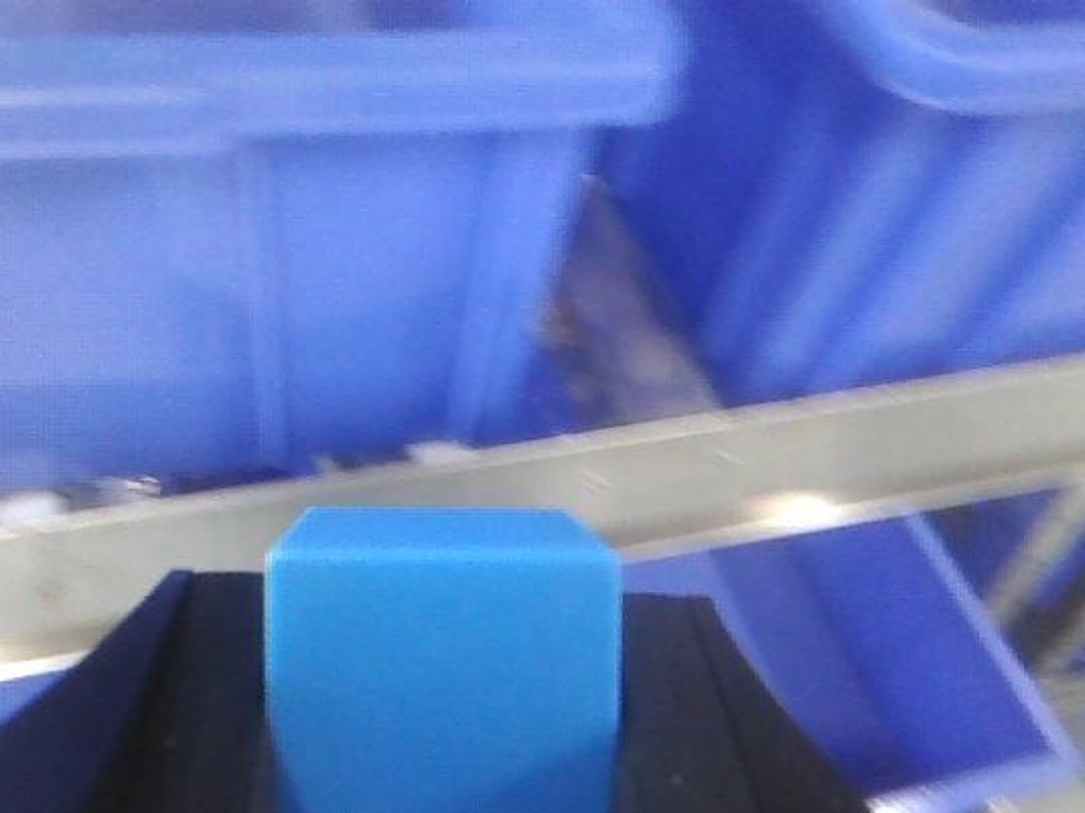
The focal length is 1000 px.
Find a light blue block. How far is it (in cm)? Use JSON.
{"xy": [443, 659], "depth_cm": 9.2}
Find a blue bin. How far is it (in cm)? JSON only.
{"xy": [108, 238], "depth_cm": 27.5}
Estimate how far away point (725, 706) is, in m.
0.09
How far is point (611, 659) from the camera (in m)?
0.09
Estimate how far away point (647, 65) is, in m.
0.27
